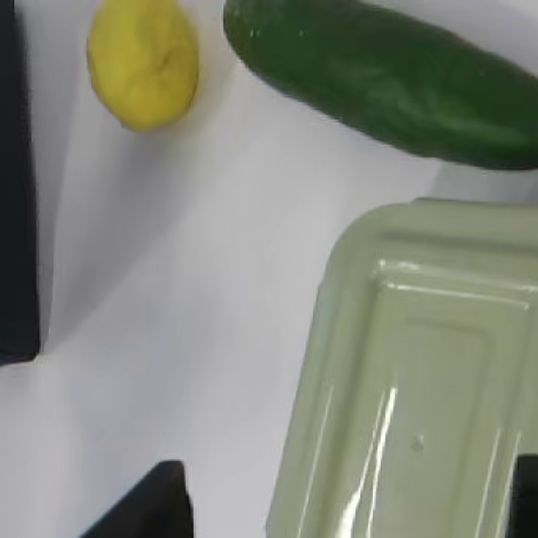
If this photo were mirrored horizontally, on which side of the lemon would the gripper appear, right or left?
left
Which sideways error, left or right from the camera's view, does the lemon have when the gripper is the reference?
left
